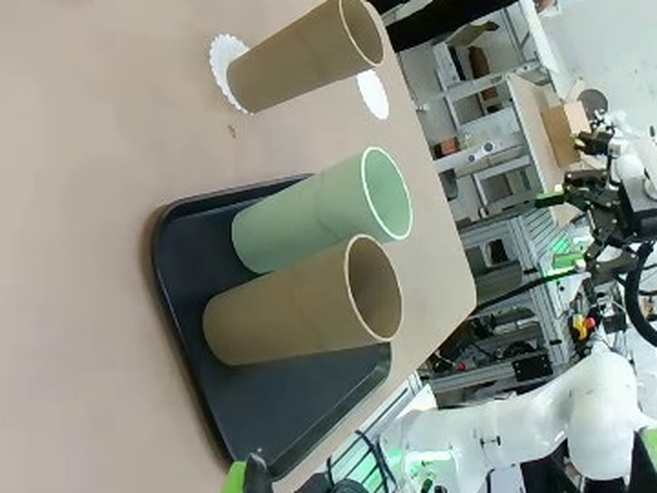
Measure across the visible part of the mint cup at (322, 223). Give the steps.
Physical size: about 17.1 cm
Opposite edges: (245, 262), (404, 184)
Size in pixels = sqrt((404 - 245)^2 + (262 - 184)^2) = 177 px
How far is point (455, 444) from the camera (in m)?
1.066
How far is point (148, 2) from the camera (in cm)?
59.1
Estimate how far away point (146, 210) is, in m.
0.534
